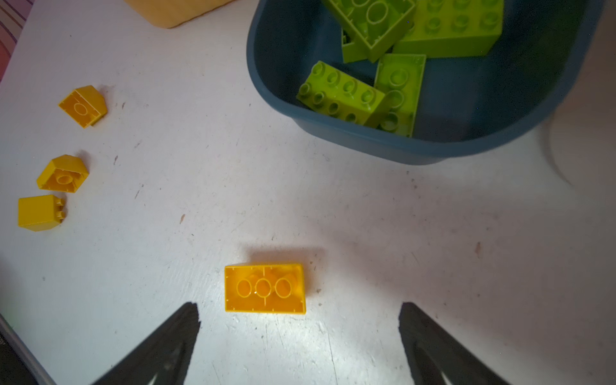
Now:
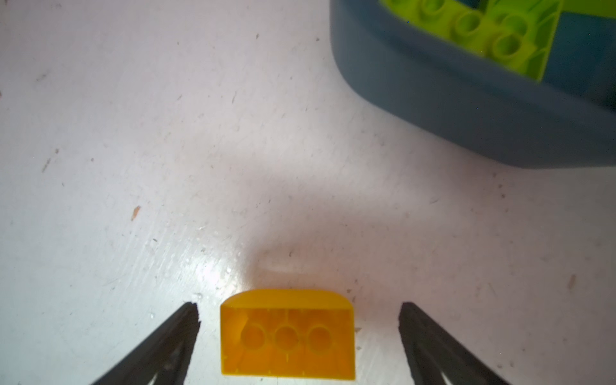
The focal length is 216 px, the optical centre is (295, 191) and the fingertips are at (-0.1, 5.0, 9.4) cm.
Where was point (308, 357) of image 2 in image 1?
[276, 299]
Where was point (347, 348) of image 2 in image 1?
[299, 292]
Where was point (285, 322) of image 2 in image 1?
[263, 277]
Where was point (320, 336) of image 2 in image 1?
[283, 285]
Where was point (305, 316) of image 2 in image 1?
[274, 272]
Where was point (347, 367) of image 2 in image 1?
[300, 305]
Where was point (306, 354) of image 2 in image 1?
[275, 297]
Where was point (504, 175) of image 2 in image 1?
[415, 172]
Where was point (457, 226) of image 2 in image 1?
[383, 212]
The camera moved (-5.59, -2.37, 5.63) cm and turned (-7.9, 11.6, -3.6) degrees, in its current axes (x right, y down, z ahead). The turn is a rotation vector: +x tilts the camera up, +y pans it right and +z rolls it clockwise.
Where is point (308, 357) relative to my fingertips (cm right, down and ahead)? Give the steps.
In image 1: (276, 299)
Lens distortion: small
Corrected for the turn = (276, 299) rotated by (7.9, -11.6, 3.6) degrees = (227, 265)
Disparity in y = 265 - 357 = -92 px
Pixels from centre = 265 - 191 = 74 px
Depth = (focal length * move down - pixels from centre * move ahead) / disparity = (216 * (-2.37) - 74 * 5.63) / (-92) = (-511.92 - 416.62) / (-92) = -928.54 / (-92) = 10.1 cm
Right of the camera: about 0.6 cm
Down from the camera: about 7.3 cm
From the fingertips = (right, down, depth) - fingertips = (0.6, 7.3, 10.1) - (-0.1, 5.0, 9.4) = (0.7, 2.3, 0.7) cm
Would the fingertips close on that exact spot? no
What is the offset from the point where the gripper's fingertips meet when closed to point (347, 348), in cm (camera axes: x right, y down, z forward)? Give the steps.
In image 1: (299, 292)
Lens distortion: small
Corrected for the turn = (299, 292) rotated by (7.9, -11.6, 3.6) degrees = (250, 258)
Disparity in x = 250 - 347 = -97 px
Pixels from centre = 250 - 295 = -45 px
Depth = (focal length * move right - pixels from centre * move ahead) / disparity = (216 * (-5.59) - (-45) * 5.63) / (-97) = (-1207.44 - (-253.35)) / (-97) = -954.09 / (-97) = 9.8 cm
Right of the camera: about 2.4 cm
Down from the camera: about 6.7 cm
From the fingertips = (right, down, depth) - fingertips = (2.4, 6.7, 9.8) - (-0.1, 5.0, 9.4) = (2.5, 1.7, 0.4) cm
Would the fingertips close on that exact spot? maybe
